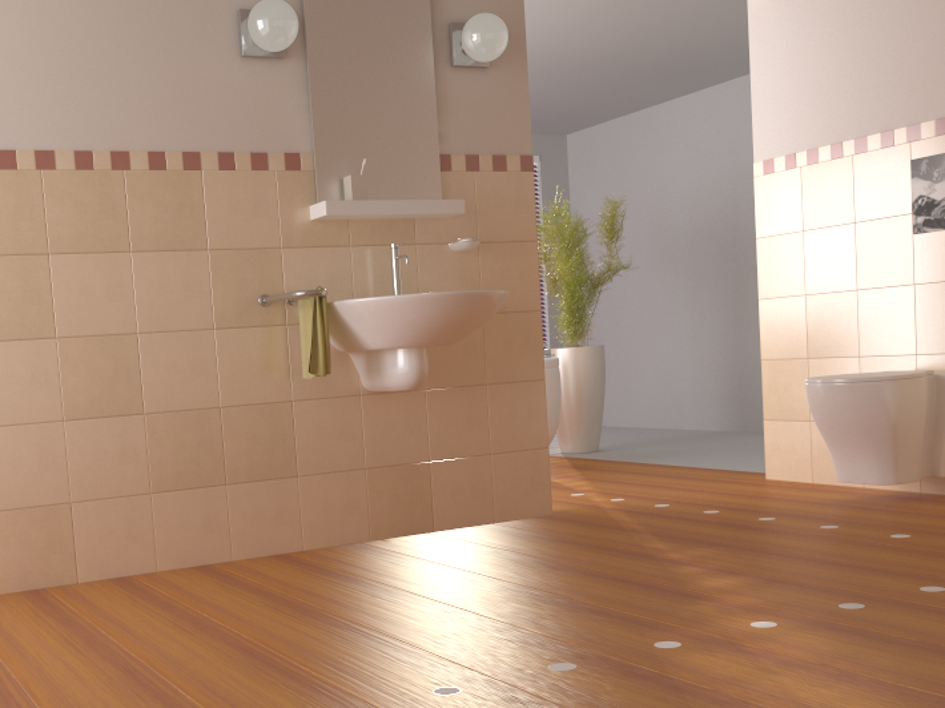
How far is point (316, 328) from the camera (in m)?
3.946
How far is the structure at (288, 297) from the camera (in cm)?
395.8
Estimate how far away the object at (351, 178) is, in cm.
413.3
